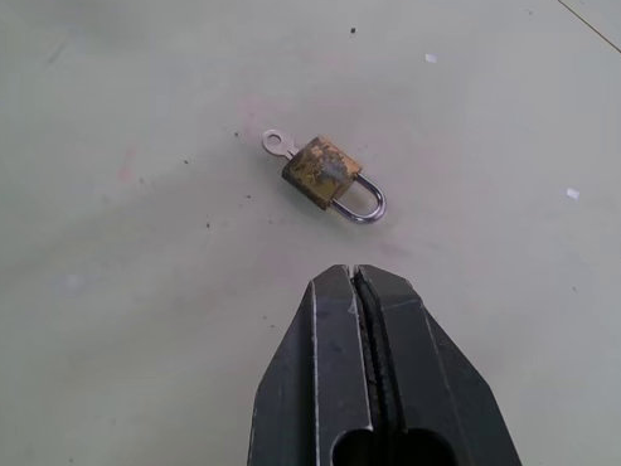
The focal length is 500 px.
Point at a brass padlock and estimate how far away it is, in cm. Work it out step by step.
Position in the image: (321, 171)
Endpoints: (269, 131), (380, 217)
Span in the image = sqrt((380 - 269)^2 + (217 - 131)^2) = 140 px
Physical span ≈ 5.8 cm
Distance = focal length * physical span / span in the image = 500 * 5.8 / 140 = 20.7 cm
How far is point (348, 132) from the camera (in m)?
0.217
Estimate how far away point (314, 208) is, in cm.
19.9
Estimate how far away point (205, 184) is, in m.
0.192
